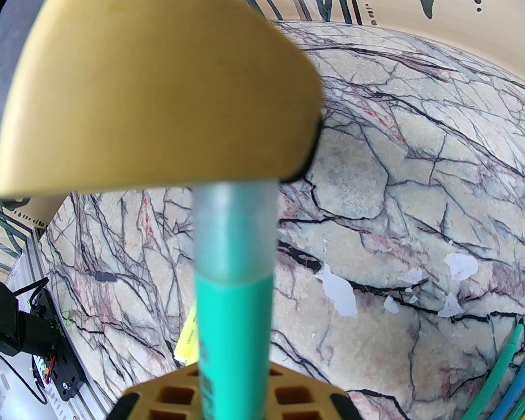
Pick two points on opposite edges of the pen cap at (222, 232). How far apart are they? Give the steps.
Actual size ≈ 1.3 cm
Edges: (193, 233), (276, 232)
Size in pixels = √((276 − 193)² + (233 − 232)²) = 83 px
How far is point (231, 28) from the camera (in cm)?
2.4
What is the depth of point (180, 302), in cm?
26.2
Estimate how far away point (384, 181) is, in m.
0.232
